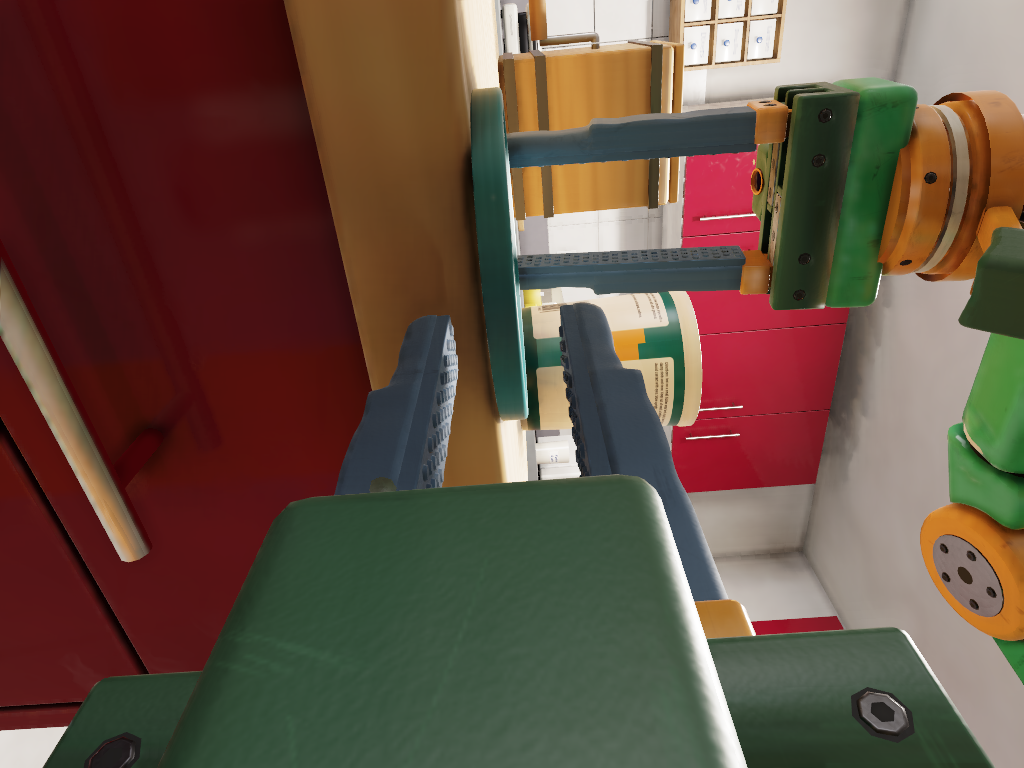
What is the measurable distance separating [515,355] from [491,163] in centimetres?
5.2

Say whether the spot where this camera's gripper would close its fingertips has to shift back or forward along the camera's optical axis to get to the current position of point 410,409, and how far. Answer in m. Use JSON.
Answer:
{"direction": "back", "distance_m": 0.045}

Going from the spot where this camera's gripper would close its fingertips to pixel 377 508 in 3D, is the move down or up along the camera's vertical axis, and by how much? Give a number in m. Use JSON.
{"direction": "down", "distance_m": 0.022}

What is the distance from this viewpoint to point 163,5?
17.7 centimetres

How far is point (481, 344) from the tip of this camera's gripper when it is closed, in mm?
31

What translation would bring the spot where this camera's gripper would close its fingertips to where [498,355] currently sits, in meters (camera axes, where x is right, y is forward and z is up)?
(-0.003, 0.009, -0.004)

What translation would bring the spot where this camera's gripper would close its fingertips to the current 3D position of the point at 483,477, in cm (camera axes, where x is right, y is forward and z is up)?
(-0.9, 5.5, -4.5)

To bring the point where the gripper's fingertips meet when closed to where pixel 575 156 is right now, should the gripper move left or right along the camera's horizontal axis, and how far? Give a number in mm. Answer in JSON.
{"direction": "right", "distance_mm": 26}

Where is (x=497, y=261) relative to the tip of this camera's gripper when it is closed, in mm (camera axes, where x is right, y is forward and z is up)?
(-3, -2, 20)

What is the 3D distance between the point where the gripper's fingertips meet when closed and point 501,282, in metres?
0.015

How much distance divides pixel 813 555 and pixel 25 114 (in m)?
3.779

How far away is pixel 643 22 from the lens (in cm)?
223.6

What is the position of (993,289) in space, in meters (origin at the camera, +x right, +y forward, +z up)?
(0.136, 0.179, 0.027)

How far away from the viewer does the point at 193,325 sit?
0.226m

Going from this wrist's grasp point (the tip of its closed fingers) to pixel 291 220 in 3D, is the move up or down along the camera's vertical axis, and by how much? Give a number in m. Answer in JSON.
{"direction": "up", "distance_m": 0.041}

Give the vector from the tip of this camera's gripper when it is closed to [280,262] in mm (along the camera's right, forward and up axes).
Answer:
(-77, 46, 29)

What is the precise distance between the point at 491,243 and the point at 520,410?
5.7 cm

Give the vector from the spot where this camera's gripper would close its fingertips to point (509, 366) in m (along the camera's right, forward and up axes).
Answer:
(0.000, 0.012, -0.007)

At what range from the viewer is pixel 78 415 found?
0.202 meters

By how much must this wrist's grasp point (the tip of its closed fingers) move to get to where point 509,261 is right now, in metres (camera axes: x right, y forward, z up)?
(0.001, -0.002, 0.020)
